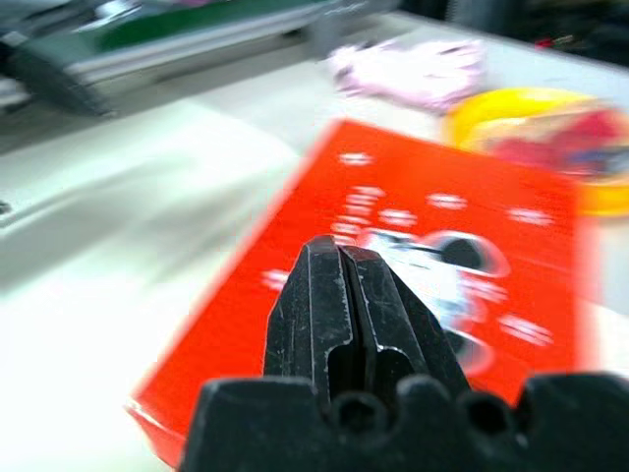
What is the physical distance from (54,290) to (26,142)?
8.53 inches

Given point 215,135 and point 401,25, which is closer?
point 215,135

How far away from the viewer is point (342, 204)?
0.652 feet

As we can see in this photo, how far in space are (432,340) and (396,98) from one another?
1.326 feet

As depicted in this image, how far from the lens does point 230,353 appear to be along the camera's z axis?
0.14 meters

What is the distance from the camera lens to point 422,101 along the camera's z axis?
1.314 ft

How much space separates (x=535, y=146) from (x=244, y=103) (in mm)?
305

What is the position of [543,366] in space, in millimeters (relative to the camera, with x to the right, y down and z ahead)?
(83, 47, 139)

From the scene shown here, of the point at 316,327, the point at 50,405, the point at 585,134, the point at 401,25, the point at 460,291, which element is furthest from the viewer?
the point at 401,25

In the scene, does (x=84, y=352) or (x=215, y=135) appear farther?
(x=215, y=135)

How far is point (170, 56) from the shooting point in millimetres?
404

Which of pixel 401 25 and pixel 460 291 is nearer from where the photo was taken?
pixel 460 291

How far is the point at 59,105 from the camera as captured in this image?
20.3 centimetres

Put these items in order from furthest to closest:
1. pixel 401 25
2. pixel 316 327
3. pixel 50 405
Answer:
pixel 401 25 > pixel 50 405 > pixel 316 327

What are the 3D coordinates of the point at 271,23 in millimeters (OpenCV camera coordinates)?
(-45, -243, 446)

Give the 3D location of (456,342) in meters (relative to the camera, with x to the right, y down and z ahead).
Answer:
(0.054, 0.040, 0.144)

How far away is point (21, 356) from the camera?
241 millimetres

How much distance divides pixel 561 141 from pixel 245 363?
0.973 ft

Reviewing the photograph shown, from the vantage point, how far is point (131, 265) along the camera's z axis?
288mm

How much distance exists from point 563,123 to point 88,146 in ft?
1.45

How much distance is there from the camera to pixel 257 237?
184 mm

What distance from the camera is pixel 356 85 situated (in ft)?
1.40

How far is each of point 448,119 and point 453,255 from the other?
0.810 ft
